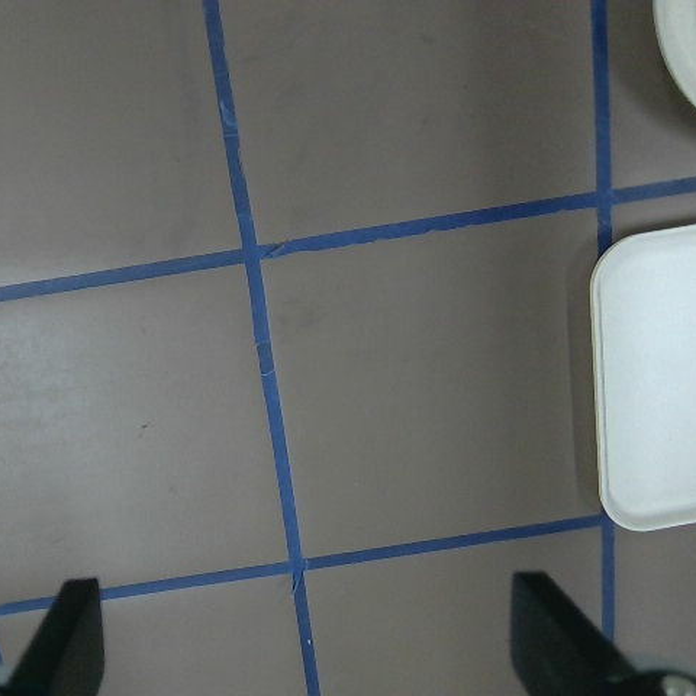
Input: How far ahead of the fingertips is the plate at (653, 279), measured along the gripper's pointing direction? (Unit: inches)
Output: About 12.2 inches.
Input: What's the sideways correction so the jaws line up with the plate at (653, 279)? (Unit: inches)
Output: 10.2 inches to the right, roughly.
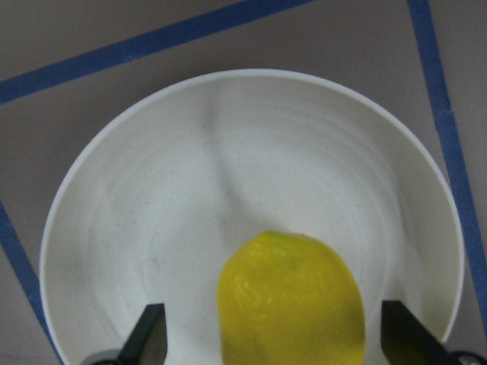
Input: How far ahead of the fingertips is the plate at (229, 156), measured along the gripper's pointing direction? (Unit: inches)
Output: About 0.9 inches.
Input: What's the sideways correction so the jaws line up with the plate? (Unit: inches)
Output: 0.8 inches to the left, roughly.
